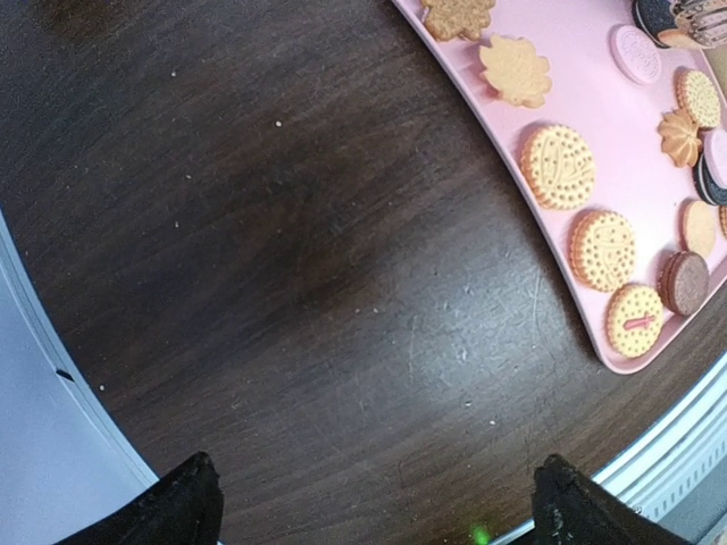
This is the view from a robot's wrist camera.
Question: How far apart, point to point, are the spot at column 141, row 326 and the spot at column 83, row 94?
1: 15 cm 2: 8 cm
Answer: 1

Question: I'd like the distance from the camera to the cookies at column 557, row 167.
1: 18 cm 2: 8 cm
Answer: 1

Question: Tell me how far into the scene the spot at column 141, row 326 sits, measured from the camera.
1: 19 cm 2: 29 cm
Answer: 1

Question: What's the depth of the dark table at column 285, row 285 in this frame?
1: 38 cm 2: 74 cm 3: 19 cm 4: 144 cm
Answer: 3

Question: Estimate depth: the pink tray at column 585, row 95.
1: 19 cm 2: 3 cm 3: 5 cm 4: 10 cm
Answer: 1

